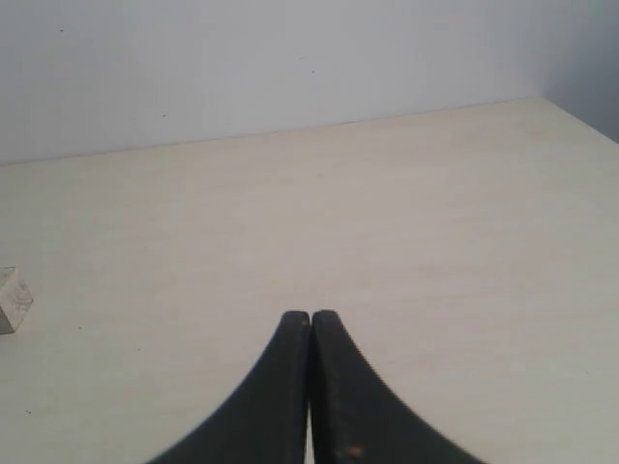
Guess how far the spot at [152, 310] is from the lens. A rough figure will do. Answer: 39 cm.
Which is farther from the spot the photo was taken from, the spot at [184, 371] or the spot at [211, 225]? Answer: The spot at [211, 225].
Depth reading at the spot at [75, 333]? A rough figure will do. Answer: 37 cm.
